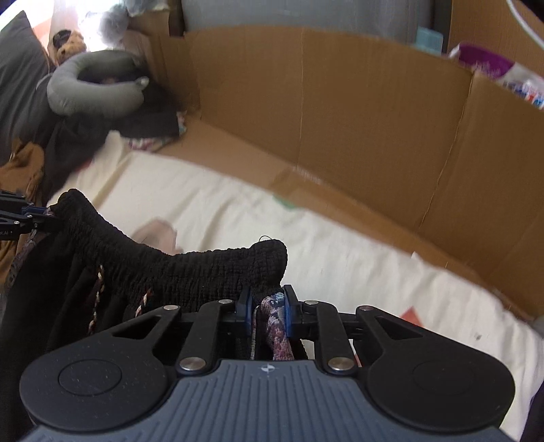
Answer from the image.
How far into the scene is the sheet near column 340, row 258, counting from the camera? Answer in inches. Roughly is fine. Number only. 10
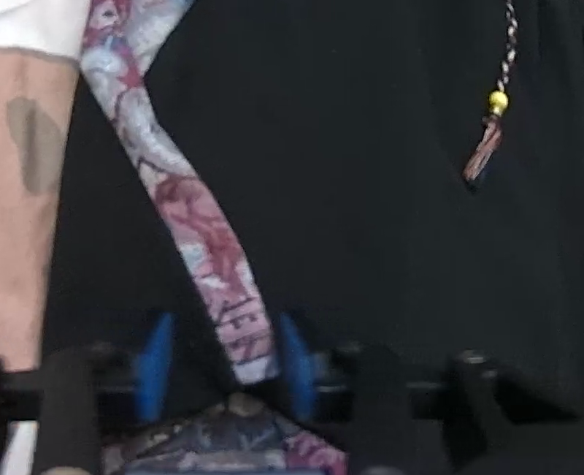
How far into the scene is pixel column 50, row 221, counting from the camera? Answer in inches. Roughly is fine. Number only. 6
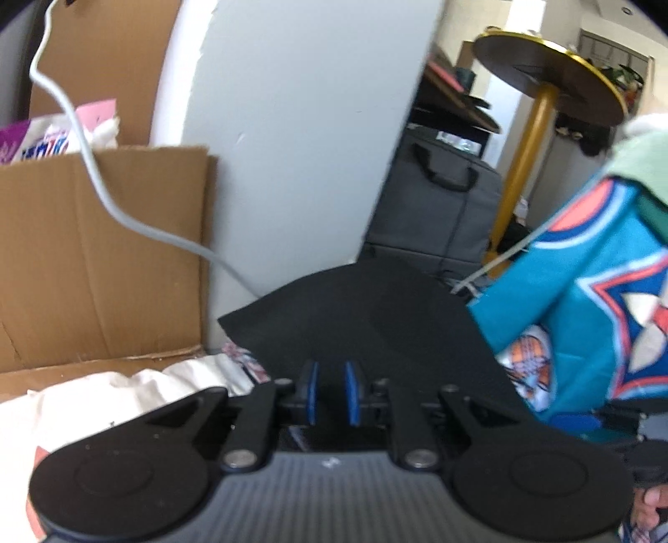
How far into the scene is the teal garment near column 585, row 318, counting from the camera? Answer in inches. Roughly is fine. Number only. 9
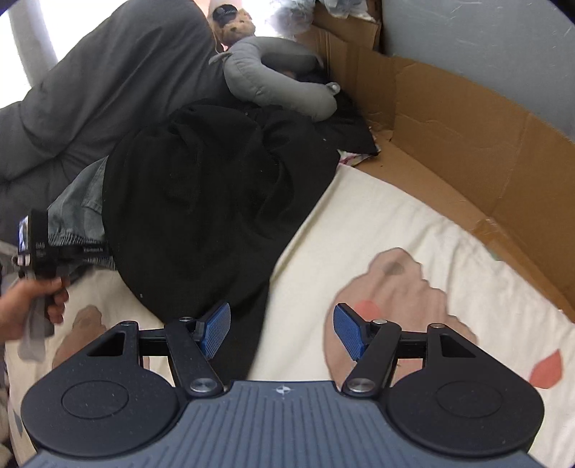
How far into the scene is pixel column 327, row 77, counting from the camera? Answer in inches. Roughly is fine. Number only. 23
